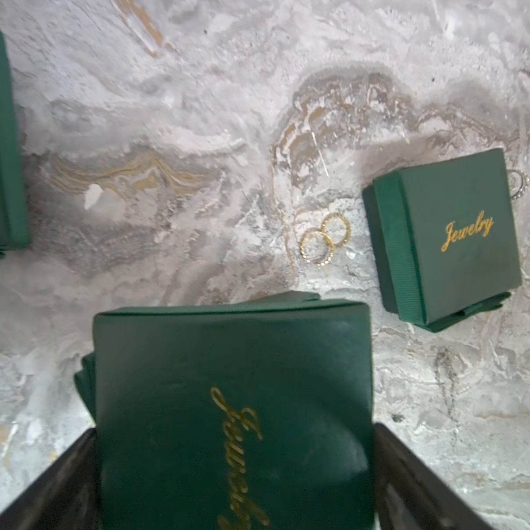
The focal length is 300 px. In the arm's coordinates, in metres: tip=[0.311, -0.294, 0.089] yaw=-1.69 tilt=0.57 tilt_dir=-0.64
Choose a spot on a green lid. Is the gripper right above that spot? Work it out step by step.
Green lid: at (234, 367)
Spot straight below the gripper: (237, 439)
Gap right in the picture ≈ -0.005 m
Gap up in the picture ≈ 0.026 m
Picture right, in the arm's axes = (cos(yaw), sin(yaw)) = (cos(-1.69), sin(-1.69)) = (-0.119, -0.993)
Picture up, in the arm's axes = (-sin(yaw), cos(yaw)) = (0.993, -0.119)
Move = gap right * picture right + gap up * picture up = -0.005 * (-0.119, -0.993) + 0.026 * (0.993, -0.119) = (0.026, 0.002) m
New position = tip + move = (0.311, -0.294) + (0.026, 0.002) = (0.337, -0.292) m
Length of the move = sqrt(0.026^2 + 0.002^2) = 0.026 m
Lined up (within 0.02 m)? 0.026 >= 0.02, so no
